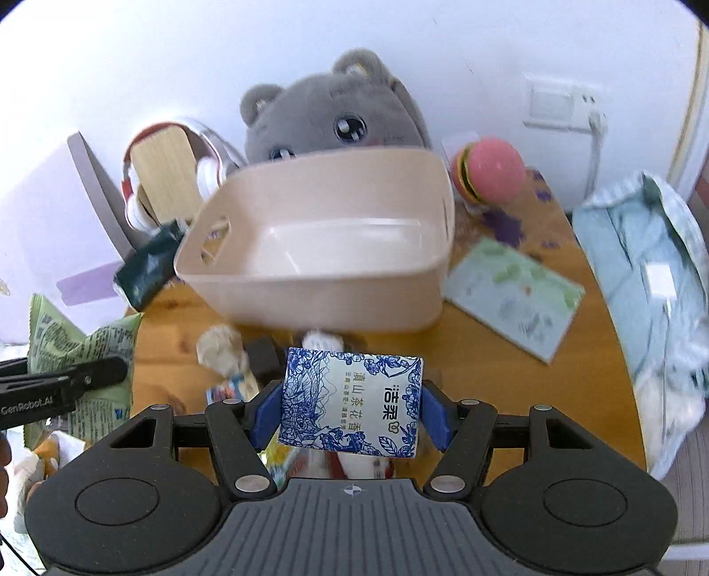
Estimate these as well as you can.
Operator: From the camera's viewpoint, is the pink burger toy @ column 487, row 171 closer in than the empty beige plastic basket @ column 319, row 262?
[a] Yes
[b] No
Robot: a
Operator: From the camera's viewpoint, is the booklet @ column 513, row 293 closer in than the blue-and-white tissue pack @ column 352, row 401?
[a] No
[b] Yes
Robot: a
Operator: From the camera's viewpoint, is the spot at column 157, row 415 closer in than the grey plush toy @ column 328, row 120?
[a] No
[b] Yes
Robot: b
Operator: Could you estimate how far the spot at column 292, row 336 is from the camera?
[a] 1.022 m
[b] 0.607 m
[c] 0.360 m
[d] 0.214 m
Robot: c
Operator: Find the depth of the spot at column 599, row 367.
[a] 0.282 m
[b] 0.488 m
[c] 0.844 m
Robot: a
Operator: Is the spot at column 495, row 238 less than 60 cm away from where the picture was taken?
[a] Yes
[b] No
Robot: a
